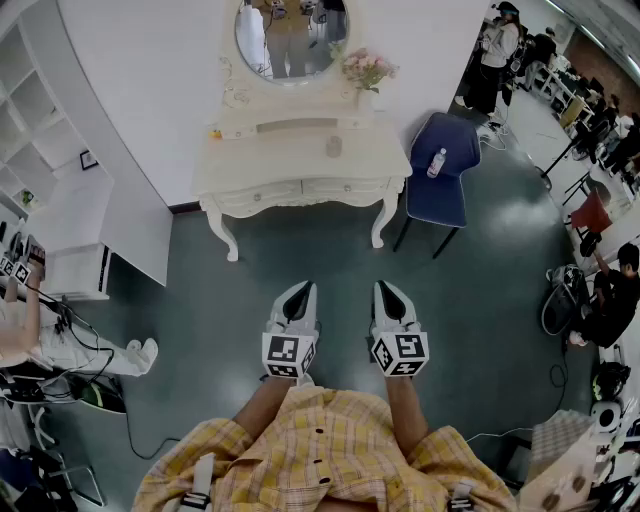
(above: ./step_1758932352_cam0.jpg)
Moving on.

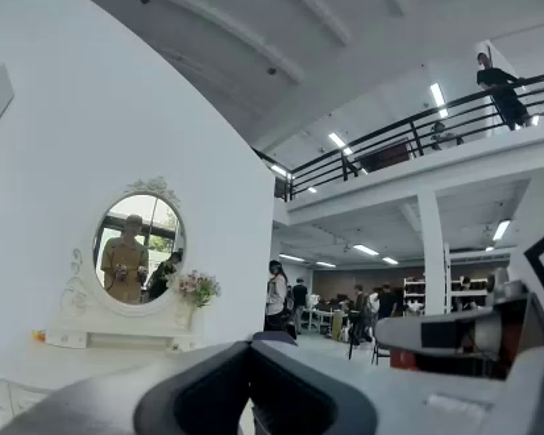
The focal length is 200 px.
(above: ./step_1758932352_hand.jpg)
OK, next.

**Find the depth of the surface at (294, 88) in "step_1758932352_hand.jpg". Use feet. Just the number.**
14.2

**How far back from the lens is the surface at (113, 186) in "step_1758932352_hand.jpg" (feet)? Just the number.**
2.6

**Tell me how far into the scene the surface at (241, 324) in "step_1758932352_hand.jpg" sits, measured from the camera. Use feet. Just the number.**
3.8

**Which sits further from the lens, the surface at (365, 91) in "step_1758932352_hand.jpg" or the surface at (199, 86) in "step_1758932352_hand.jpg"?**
surface at (199, 86) in "step_1758932352_hand.jpg"

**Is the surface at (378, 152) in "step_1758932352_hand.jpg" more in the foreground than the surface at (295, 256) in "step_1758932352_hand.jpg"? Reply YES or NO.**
YES

